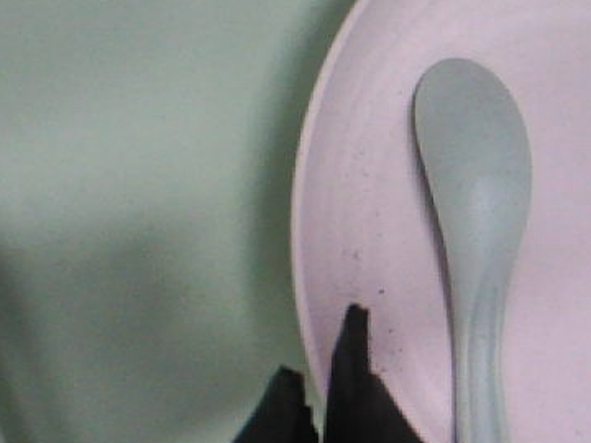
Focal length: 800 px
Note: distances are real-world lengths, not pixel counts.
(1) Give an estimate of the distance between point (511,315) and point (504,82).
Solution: roughly 7.2 centimetres
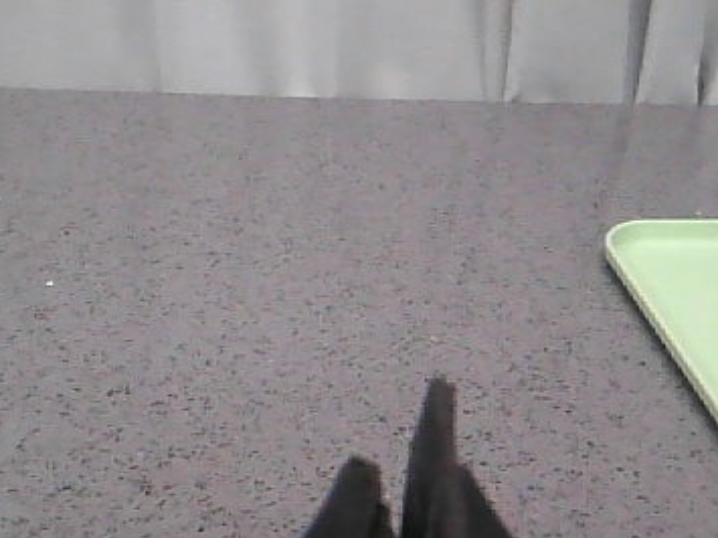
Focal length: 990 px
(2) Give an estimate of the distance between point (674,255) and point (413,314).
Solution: roughly 16.6 centimetres
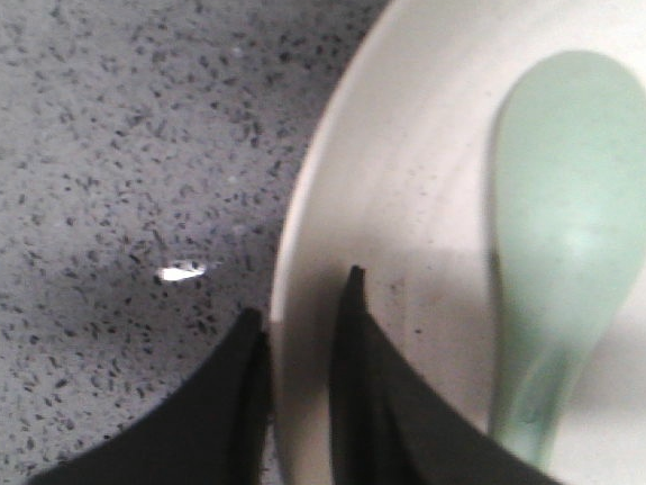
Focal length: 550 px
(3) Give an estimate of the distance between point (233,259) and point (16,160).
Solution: roughly 5.9 centimetres
